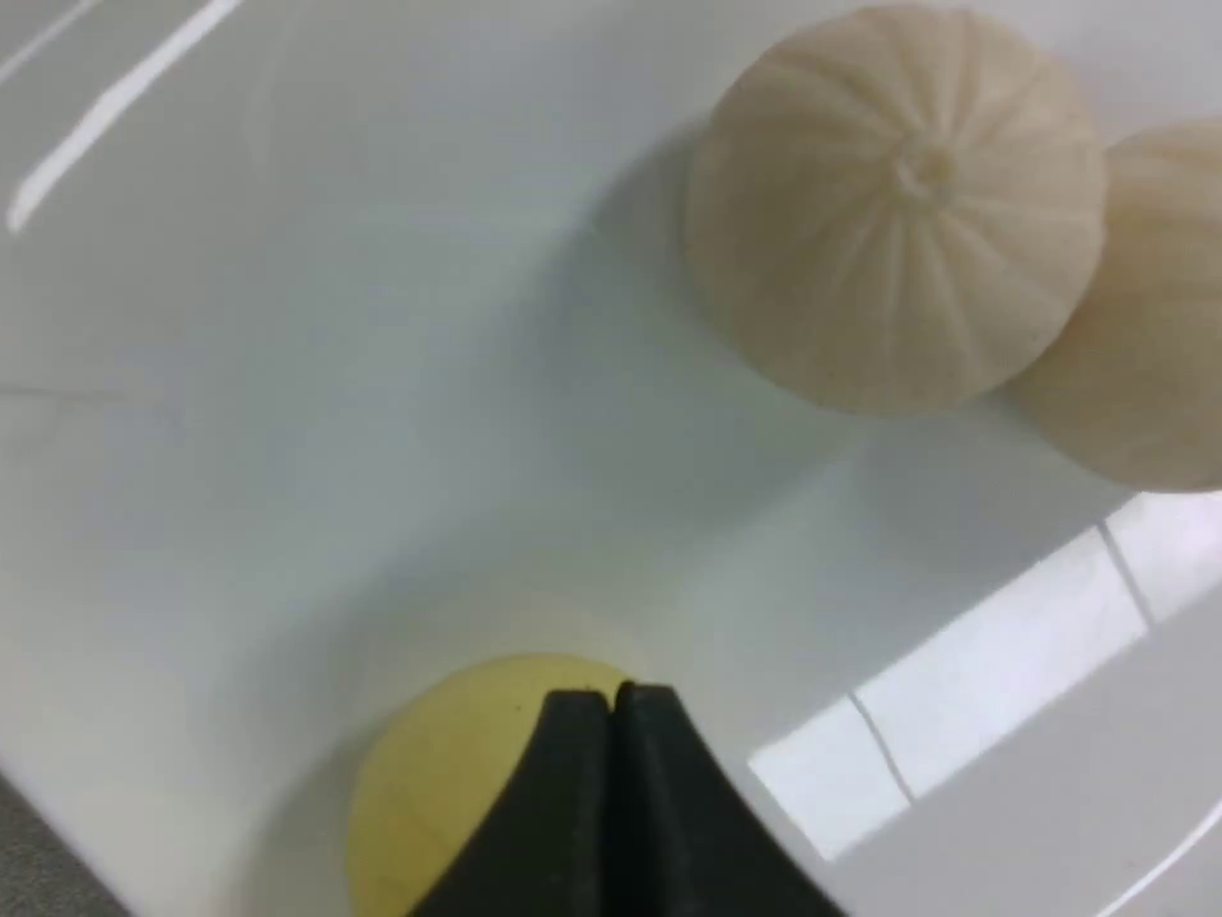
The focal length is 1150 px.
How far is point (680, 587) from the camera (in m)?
0.178
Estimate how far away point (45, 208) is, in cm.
14.4
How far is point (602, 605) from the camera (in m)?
0.176
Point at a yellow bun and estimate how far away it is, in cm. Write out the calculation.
Pixel: (448, 776)
Edge pixels: (348, 869), (557, 655)
Apparent size = √((557 − 348)² + (869 − 655)²) = 299 px
Actual size ≈ 4.3 cm
Depth = focal length × actual size / apparent size = 1150 × 4.3 / 299 = 16.5 cm
